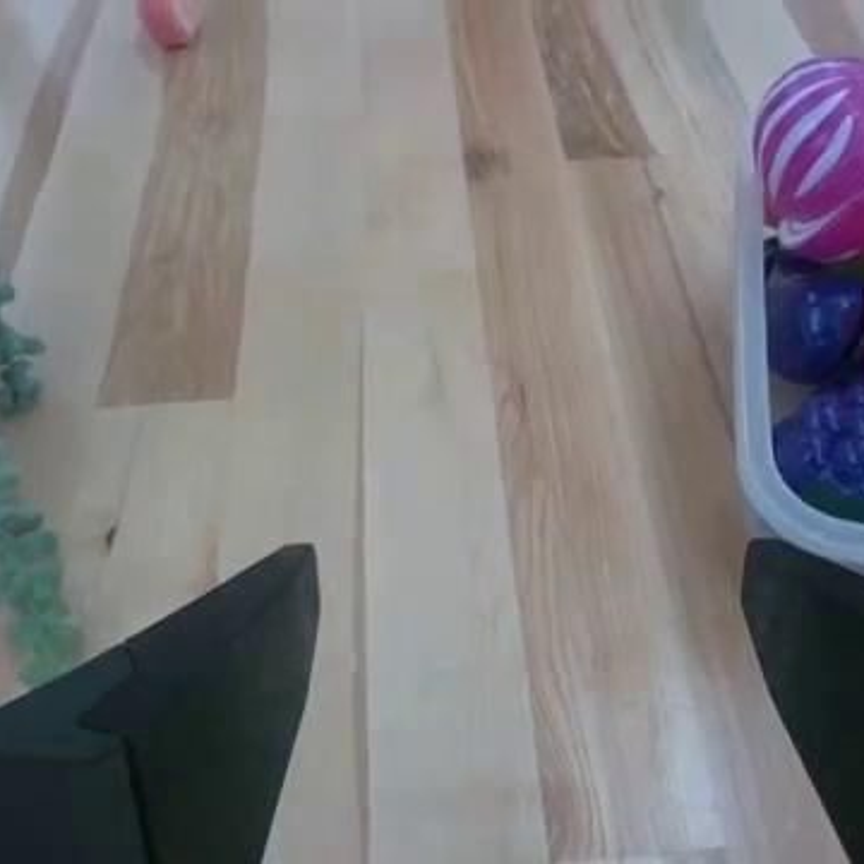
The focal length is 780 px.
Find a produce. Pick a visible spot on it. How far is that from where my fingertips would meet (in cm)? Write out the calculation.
Where the fingertips would meet: pixel (535, 570), depth ≈ 10.9 cm
Produce: pixel (853, 123), depth ≈ 20.6 cm
Ahead = object depth - fingertip depth = 20.6 - 10.9 = 9.7 cm
Right of the fingertips ≈ 9.4 cm
Down from the fingertips ≈ -10.2 cm
Straight-line distance = √(ahead² + right² + down²) = √(9.7² + 9.4² + (-10.2)²) = 16.9 cm
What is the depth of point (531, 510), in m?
0.24
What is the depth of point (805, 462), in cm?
20.1
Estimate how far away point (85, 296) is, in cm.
28.9
